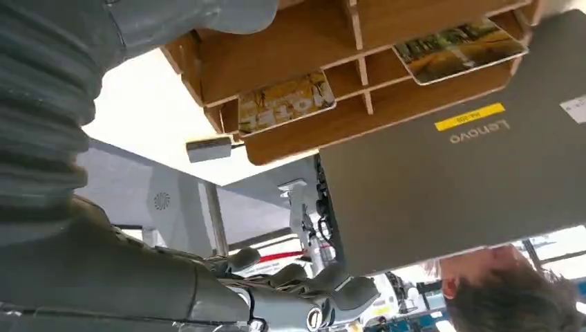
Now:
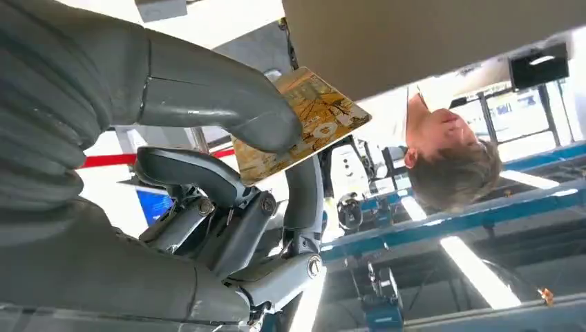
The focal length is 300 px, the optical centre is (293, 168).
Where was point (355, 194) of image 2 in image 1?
[384, 319]
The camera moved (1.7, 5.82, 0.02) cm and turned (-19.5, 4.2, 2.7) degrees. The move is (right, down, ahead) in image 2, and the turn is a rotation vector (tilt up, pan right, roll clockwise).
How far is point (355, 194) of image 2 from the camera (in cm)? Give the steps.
Match in image 1: (384, 319)
Lens distortion: small
Without the rotation = (384, 319) rotated by (19.5, -4.2, -2.7) degrees = (357, 201)
Shift in y = 201 − 194 = 7 px, too small to triangulate
Depth ≈ 223.8 cm
